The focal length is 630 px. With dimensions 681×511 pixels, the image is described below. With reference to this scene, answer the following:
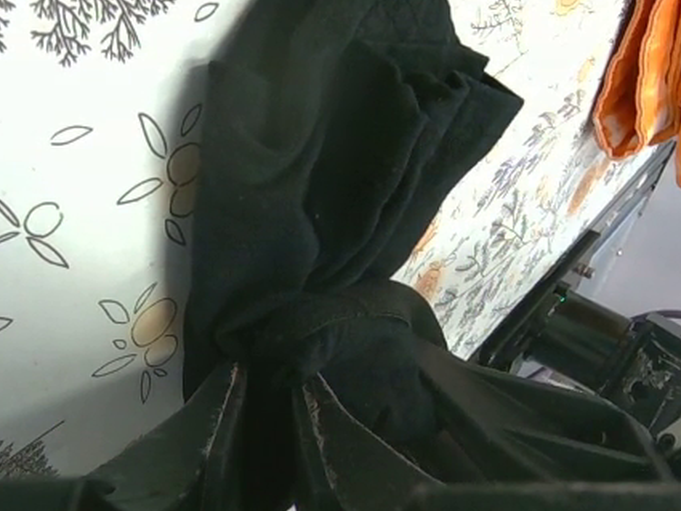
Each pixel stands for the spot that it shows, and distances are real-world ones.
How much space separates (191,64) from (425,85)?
53 mm

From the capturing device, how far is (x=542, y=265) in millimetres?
453

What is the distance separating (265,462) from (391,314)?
0.046 meters

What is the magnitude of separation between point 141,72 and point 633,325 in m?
0.443

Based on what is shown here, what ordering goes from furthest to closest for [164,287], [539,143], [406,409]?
[539,143], [406,409], [164,287]

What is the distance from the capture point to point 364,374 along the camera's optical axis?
6.15 inches

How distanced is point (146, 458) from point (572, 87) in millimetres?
291

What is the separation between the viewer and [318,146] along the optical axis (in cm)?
12.8

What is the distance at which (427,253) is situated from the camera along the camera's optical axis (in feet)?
0.840

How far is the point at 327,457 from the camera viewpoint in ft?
0.278

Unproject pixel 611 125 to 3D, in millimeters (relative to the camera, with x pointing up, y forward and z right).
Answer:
(71, 367, 148)

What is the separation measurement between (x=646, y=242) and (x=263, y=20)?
725 mm

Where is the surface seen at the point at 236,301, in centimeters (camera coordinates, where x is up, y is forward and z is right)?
(-1.0, 13.4, -2.2)

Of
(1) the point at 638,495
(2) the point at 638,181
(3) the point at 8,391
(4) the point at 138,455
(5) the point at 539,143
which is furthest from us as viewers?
(2) the point at 638,181

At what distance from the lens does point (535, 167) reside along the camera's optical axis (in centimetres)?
32.8

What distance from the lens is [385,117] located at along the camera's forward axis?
13.2 cm

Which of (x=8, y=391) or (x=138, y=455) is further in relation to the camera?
(x=8, y=391)

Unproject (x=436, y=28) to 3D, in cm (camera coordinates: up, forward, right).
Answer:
(5.2, 14.9, 2.1)

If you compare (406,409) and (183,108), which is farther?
(406,409)

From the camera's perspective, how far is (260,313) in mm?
135

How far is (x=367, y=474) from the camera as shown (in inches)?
3.09

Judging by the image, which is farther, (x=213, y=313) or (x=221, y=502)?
(x=213, y=313)

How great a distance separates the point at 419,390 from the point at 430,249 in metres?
0.091
